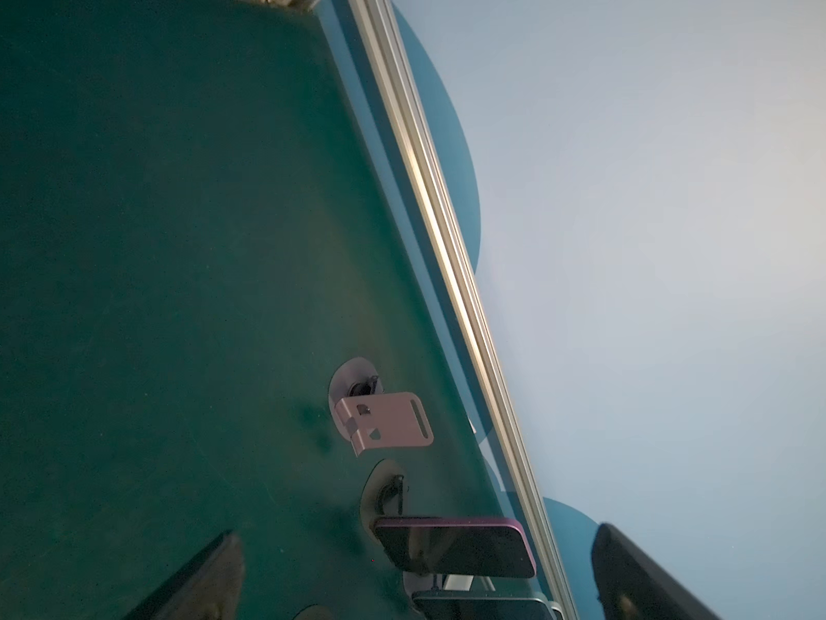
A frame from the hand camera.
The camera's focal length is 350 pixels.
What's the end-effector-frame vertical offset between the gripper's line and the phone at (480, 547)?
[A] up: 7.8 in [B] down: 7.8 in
[B]
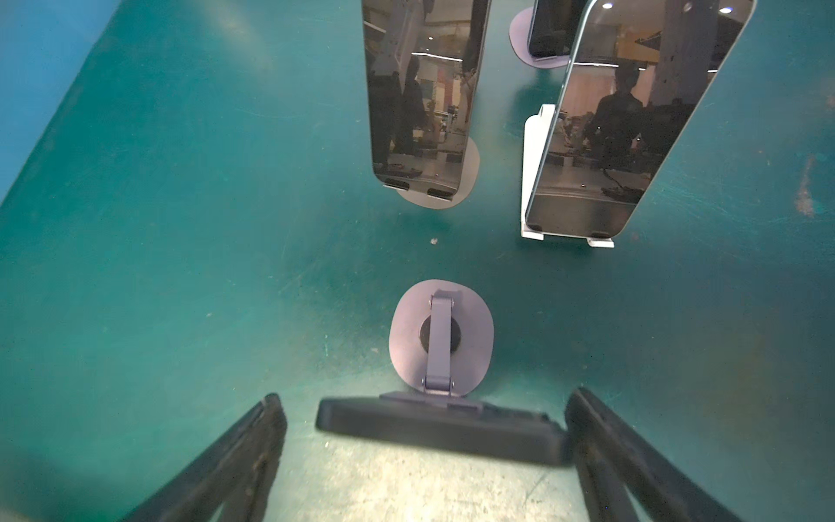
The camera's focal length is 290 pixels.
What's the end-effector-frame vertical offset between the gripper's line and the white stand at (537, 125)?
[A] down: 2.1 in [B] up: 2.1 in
[B]
